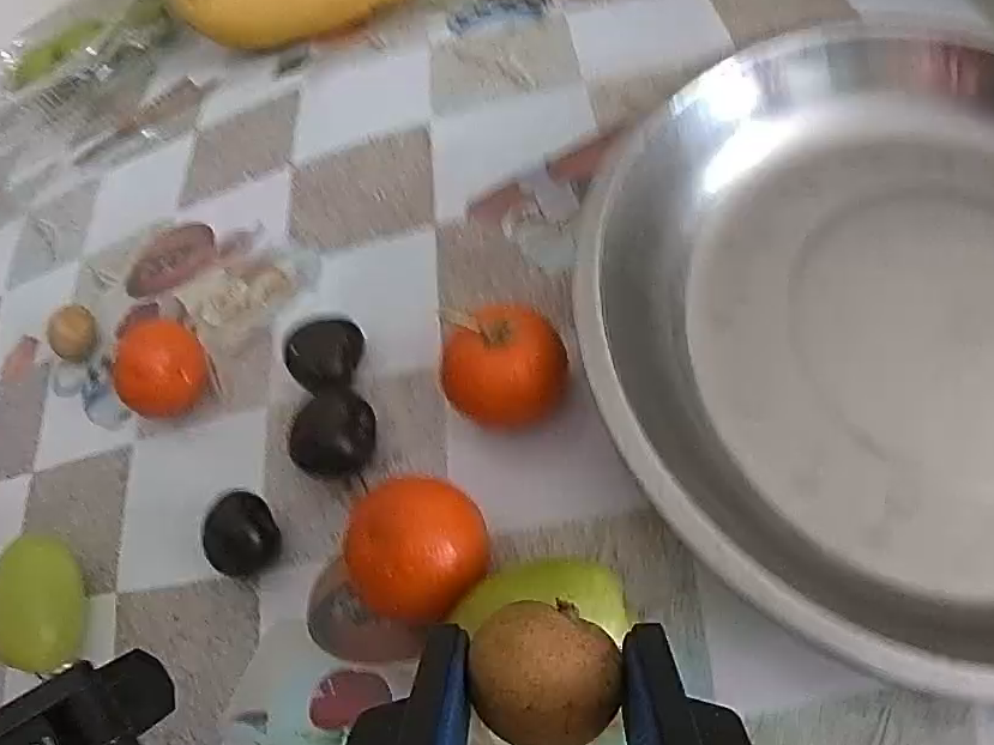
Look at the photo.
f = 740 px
> Judging by the image, how wide do you think the orange at column 417, row 534 is?
3.8 cm.
> Looking at this photo, is the orange at column 417, row 534 or the big green fruit at column 37, row 599 farther from where the picture was taken?
The big green fruit.
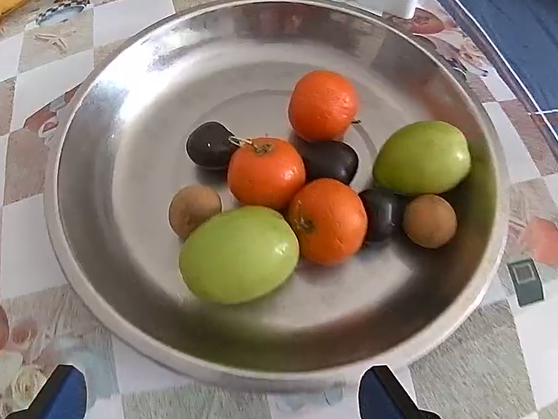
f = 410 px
> Judging by the image, how wide do you think the green fruit at column 241, row 253 is?
5.0 cm.
> Looking at this photo, is the green fruit at column 241, row 253 or the steel bowl at column 230, row 60 farther from where the picture was taken?
The steel bowl.
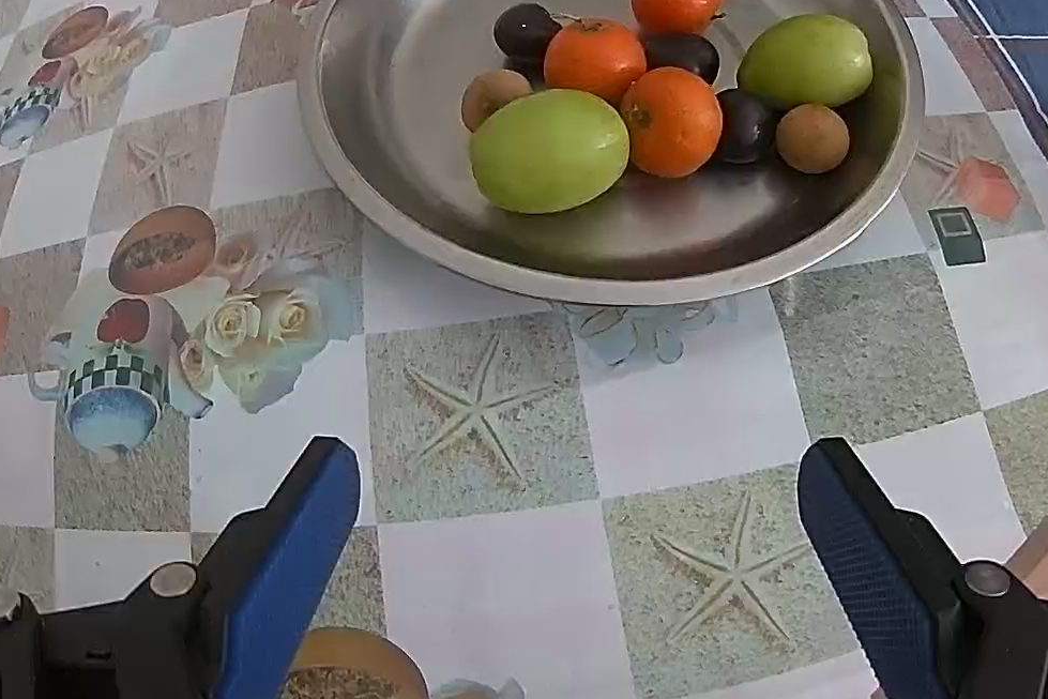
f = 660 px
> Looking at this photo, is the steel bowl at column 401, row 30 or the green fruit at column 550, row 151 farther from where the picture was taken?
The steel bowl.
